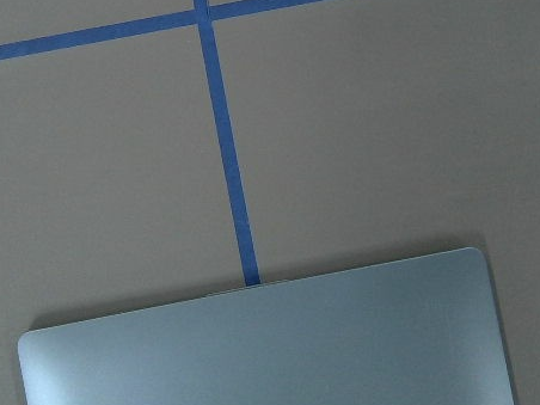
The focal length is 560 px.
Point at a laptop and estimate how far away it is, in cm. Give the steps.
Position in the image: (393, 336)
Edges: (37, 330), (498, 330)
Span in the image = 498 − 37 = 461 px
Physical span ≈ 29.9 cm
Depth = focal length × physical span / span in the image = 560 × 29.9 / 461 = 36.3 cm
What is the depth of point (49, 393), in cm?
36.1
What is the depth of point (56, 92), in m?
0.372
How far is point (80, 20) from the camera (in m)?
0.373
